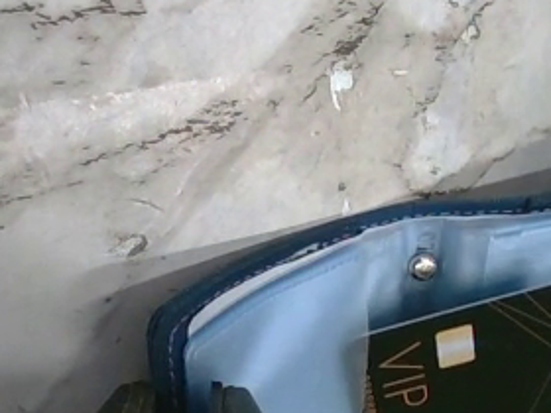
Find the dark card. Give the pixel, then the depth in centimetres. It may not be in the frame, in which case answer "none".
469,396, 18.7 cm
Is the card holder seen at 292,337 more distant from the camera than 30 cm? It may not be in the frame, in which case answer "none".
no
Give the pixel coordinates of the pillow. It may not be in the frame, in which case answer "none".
none
